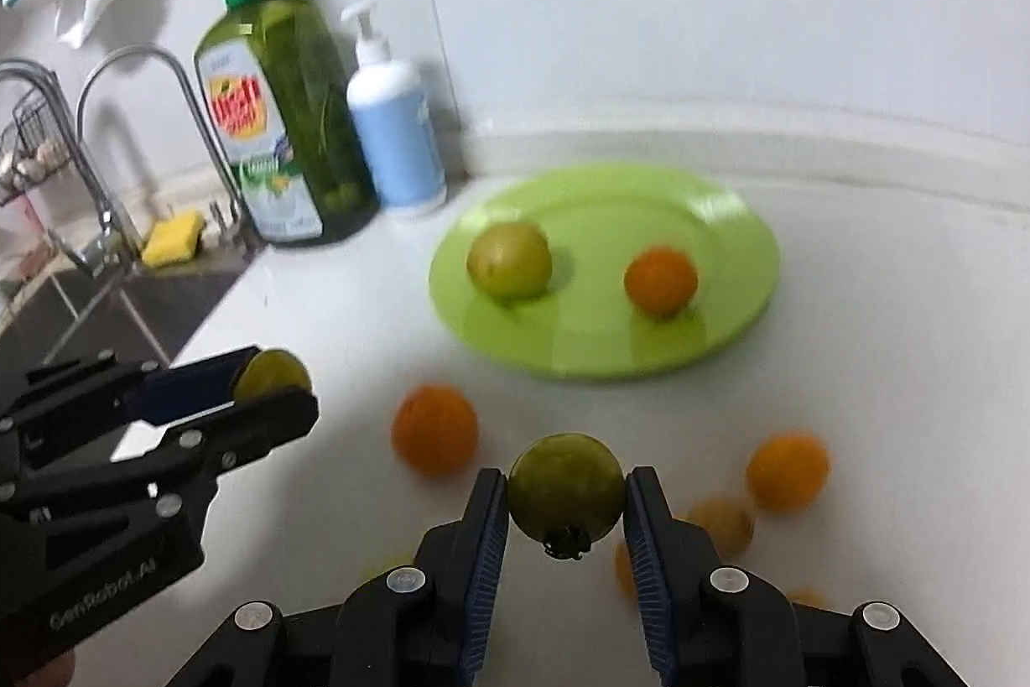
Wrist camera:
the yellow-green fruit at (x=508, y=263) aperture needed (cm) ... 5
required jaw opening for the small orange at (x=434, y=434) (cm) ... 4
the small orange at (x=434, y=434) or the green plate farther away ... green plate
